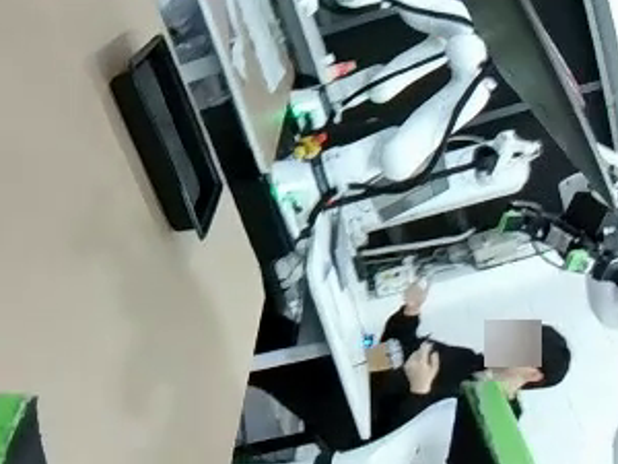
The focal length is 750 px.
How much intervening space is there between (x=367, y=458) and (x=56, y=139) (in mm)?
606

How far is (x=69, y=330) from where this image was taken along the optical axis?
47.5 centimetres

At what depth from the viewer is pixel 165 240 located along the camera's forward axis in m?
0.695

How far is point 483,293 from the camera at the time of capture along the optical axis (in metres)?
4.714

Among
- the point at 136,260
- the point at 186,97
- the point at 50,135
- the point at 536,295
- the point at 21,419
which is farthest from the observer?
the point at 536,295

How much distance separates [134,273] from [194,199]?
0.592 feet

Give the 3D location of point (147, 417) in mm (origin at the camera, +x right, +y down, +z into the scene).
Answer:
(-123, 144, 555)

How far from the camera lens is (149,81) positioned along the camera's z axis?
731 millimetres

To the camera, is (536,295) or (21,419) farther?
(536,295)

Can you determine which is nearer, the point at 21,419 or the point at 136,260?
the point at 21,419

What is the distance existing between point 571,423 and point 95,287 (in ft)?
12.412

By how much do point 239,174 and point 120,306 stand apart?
1.466 meters

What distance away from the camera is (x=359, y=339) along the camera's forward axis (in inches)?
102.68

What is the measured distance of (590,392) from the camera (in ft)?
12.855

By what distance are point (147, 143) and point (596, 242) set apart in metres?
0.571

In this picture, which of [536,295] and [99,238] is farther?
[536,295]

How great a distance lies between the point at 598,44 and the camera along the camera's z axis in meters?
4.037

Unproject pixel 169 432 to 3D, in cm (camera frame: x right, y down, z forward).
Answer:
(-11.2, 16.5, 59.1)

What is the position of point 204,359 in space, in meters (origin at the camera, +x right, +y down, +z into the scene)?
(-0.099, 0.124, 0.712)

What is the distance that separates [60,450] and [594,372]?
4046mm

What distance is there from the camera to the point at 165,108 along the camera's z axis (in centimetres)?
76.1

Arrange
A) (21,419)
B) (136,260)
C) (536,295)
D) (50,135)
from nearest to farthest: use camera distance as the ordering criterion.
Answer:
(21,419) → (50,135) → (136,260) → (536,295)

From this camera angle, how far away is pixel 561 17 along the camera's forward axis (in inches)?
159.84
